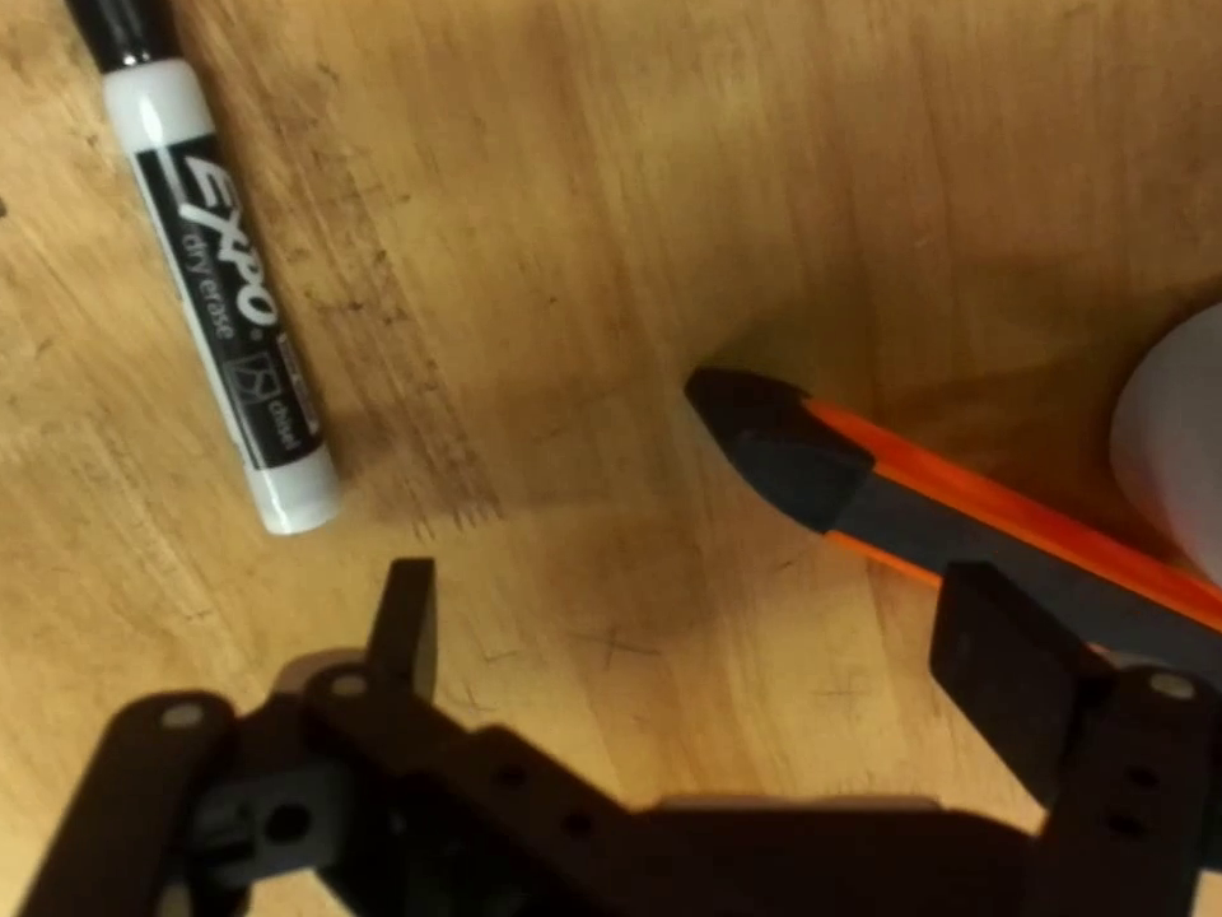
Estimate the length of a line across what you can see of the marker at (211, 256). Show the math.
Actual size ≈ 1.6 cm
Opposite edges: (172, 271), (254, 240)
Apparent size = √((254 - 172)² + (271 - 240)²) = 88 px
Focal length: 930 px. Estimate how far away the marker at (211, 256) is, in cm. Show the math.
Distance from the camera = focal length · actual size / apparent size = 930 · 1.6 / 88 = 16.9 cm
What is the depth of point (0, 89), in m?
0.175
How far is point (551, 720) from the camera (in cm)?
24.2
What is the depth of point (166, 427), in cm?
20.4
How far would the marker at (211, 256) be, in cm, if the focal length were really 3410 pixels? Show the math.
Distance from the camera = focal length · actual size / apparent size = 3410 · 1.6 / 88 = 62.0 cm
